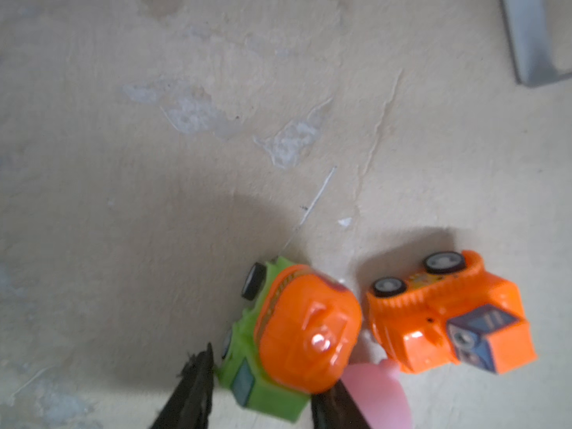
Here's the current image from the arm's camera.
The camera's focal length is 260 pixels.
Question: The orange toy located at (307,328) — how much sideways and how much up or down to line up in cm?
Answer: The move is 1.2 cm to the right and 3.4 cm up.

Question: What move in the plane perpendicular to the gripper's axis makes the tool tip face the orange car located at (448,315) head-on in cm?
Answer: 5.9 cm to the right and 2.6 cm up, then it's aligned.

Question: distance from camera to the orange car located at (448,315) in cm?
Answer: Around 8.2 cm.

